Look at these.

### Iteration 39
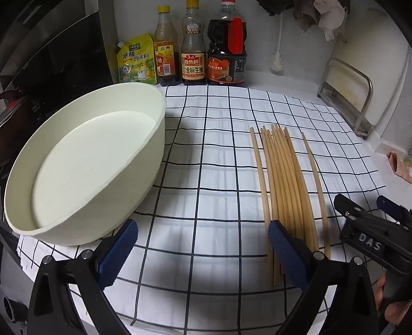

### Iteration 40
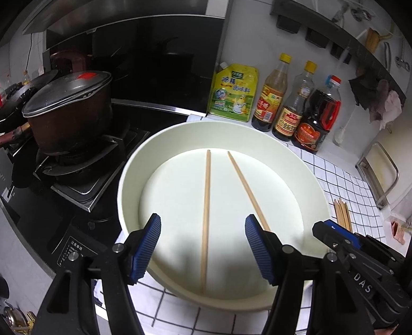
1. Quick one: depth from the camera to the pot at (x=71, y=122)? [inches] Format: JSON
{"result_in": 7.0}
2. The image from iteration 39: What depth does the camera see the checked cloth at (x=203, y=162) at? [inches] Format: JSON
{"result_in": 8.8}
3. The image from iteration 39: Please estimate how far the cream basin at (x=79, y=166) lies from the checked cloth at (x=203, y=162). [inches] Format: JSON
{"result_in": 7.5}
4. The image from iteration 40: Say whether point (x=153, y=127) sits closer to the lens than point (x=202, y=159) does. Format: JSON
{"result": false}
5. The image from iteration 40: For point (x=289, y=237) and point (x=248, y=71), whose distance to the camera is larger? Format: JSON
{"result": "point (x=248, y=71)"}
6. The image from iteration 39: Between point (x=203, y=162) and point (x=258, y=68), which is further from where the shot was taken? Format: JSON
{"result": "point (x=258, y=68)"}
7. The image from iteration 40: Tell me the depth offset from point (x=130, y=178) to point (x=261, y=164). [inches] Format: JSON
{"result_in": 5.0}
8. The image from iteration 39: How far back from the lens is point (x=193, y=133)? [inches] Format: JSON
{"result_in": 10.4}
